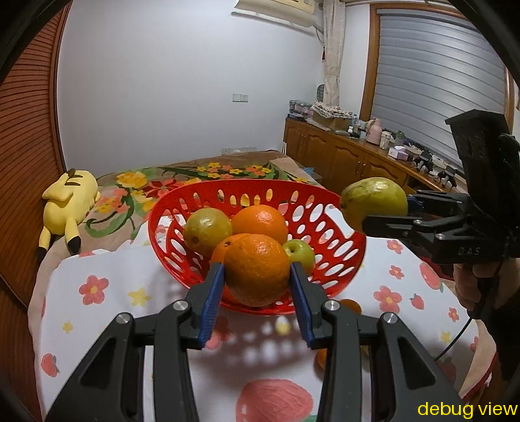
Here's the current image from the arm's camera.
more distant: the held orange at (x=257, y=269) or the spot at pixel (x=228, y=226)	spot at pixel (x=228, y=226)
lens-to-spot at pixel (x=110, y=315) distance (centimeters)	18
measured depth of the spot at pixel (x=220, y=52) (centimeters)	142
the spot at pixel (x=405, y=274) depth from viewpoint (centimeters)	28
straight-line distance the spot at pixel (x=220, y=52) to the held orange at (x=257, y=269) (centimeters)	210
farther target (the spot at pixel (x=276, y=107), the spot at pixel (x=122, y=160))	spot at pixel (x=276, y=107)
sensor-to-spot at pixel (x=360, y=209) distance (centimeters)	15
